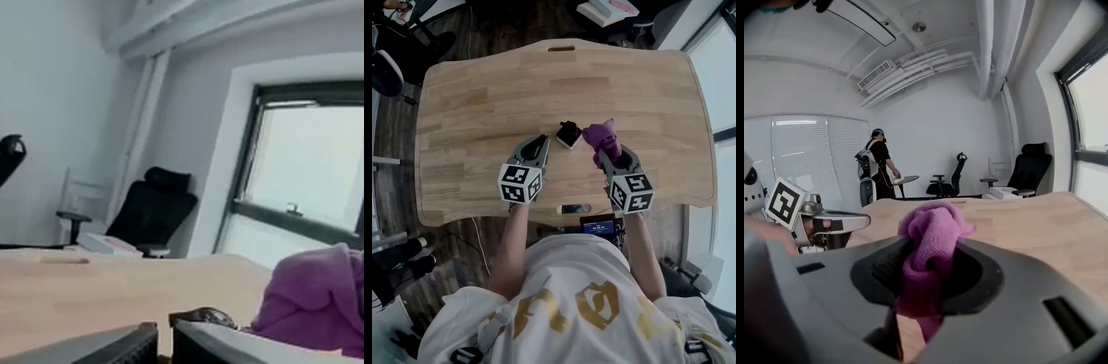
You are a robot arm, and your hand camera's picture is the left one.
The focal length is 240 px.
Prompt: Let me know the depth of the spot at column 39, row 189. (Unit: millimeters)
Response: About 1848 millimeters

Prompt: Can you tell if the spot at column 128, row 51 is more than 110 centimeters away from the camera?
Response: Yes

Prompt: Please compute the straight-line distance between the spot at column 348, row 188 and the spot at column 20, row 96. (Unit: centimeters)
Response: About 233 centimeters

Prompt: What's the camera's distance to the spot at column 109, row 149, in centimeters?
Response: About 221 centimeters

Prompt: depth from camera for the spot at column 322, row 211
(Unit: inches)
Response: About 52 inches

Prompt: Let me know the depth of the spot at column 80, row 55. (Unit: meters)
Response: About 1.91 meters

